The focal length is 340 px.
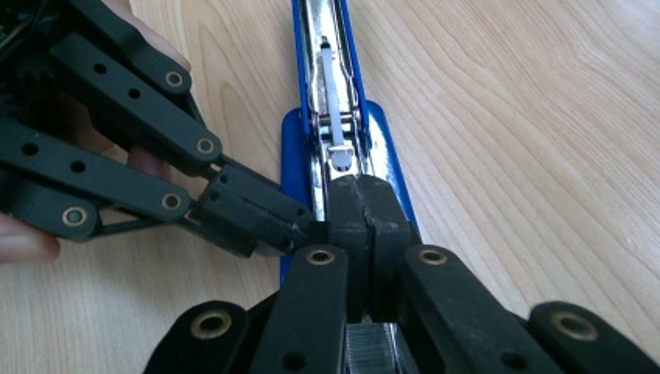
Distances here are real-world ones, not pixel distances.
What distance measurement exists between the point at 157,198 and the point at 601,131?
190 mm

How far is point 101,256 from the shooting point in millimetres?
144

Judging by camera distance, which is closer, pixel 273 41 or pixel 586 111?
pixel 586 111

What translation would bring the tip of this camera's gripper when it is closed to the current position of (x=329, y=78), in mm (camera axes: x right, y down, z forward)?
(-9, -51, 27)

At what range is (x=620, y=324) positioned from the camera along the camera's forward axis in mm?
124

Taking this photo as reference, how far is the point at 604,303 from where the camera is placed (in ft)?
0.419

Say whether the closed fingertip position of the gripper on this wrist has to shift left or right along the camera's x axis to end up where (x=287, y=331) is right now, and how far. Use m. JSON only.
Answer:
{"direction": "left", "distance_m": 0.016}

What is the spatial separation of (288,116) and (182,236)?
0.234ft

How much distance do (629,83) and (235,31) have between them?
0.213 m

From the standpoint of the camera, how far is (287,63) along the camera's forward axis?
18.7 centimetres

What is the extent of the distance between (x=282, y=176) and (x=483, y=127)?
0.099 meters

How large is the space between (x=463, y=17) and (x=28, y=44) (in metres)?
0.200

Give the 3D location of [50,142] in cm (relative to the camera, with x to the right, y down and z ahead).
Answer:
(-5.8, -0.9, 7.0)

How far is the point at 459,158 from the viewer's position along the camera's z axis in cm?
15.7

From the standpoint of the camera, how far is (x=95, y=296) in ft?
0.450

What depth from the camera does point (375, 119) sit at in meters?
0.154

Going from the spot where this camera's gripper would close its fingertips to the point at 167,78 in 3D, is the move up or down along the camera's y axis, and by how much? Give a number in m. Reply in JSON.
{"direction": "up", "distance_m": 0.034}

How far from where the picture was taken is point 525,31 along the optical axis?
189 millimetres

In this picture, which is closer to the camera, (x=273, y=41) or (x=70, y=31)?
(x=70, y=31)

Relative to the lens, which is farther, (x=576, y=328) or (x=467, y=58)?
(x=467, y=58)

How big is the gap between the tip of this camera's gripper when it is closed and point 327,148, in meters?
0.027

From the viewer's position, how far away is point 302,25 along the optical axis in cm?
15.0

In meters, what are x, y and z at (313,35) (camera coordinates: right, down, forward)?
(-0.007, -0.067, 0.148)

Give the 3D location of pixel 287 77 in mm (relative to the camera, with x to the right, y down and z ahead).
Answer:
(-23, -59, 182)

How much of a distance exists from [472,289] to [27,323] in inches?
6.54

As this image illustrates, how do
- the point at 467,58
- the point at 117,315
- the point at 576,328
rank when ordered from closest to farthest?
the point at 576,328 → the point at 117,315 → the point at 467,58

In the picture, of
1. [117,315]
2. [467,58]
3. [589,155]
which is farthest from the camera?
[467,58]
